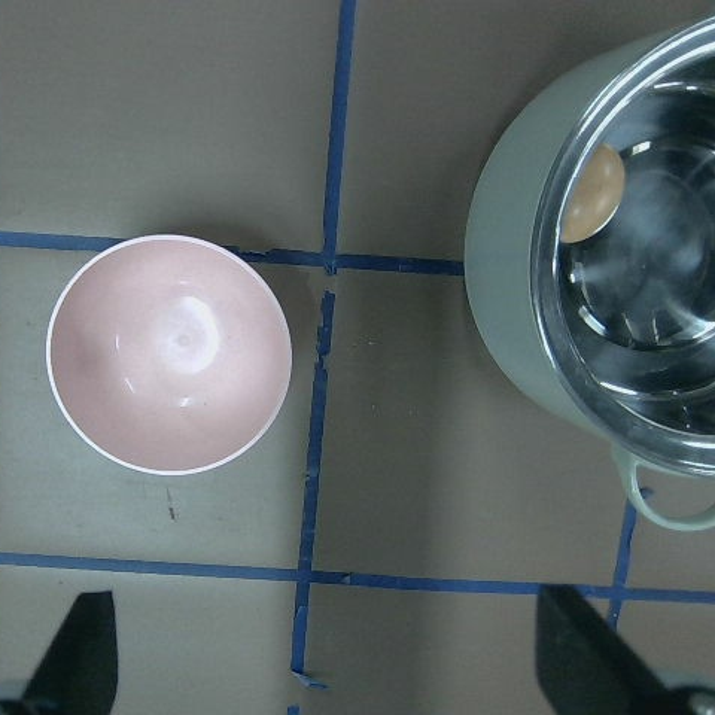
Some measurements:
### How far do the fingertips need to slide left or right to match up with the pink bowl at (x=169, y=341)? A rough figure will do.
Left 81 mm.

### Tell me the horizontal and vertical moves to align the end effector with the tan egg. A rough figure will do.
Right 177 mm; up 126 mm.

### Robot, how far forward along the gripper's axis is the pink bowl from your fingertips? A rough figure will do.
321 mm.

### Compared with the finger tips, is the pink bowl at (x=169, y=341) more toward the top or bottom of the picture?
Top.

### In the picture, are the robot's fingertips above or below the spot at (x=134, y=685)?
Above.

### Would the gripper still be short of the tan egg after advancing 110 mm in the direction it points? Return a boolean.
True

